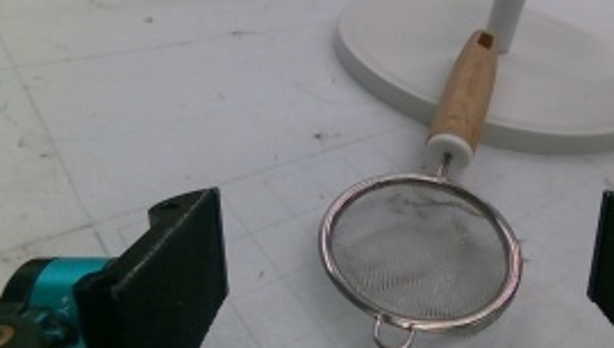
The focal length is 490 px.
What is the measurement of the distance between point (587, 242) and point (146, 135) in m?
0.199

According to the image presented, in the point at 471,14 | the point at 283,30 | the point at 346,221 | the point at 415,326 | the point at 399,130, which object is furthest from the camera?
the point at 471,14

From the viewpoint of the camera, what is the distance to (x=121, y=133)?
0.229 m

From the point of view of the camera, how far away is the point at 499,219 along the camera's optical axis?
0.179 m

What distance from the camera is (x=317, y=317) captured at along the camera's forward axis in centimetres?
15.7

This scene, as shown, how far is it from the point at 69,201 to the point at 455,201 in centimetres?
15.3

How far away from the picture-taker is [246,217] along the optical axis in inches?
7.55

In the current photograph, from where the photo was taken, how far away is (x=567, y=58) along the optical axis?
12.89 inches

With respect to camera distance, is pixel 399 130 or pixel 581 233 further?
pixel 399 130

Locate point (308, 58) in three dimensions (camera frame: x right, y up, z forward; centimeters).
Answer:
(0.2, 7.2, 31.2)

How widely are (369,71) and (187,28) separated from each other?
12.6 centimetres

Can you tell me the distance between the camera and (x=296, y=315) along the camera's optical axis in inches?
6.19

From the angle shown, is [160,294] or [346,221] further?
[346,221]

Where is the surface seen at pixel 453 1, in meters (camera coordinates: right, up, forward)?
(0.120, 0.141, 0.395)

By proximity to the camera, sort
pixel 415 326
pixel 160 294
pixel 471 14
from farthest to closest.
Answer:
pixel 471 14 > pixel 415 326 > pixel 160 294

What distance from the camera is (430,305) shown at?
0.164 metres

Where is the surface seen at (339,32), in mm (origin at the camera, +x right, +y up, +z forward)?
(22, 89, 314)

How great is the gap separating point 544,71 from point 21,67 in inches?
11.75

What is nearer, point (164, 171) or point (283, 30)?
point (164, 171)

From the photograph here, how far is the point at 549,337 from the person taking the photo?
0.513 feet

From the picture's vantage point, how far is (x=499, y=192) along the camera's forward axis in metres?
0.219

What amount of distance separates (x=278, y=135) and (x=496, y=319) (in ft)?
0.426

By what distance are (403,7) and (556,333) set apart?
27.6 cm
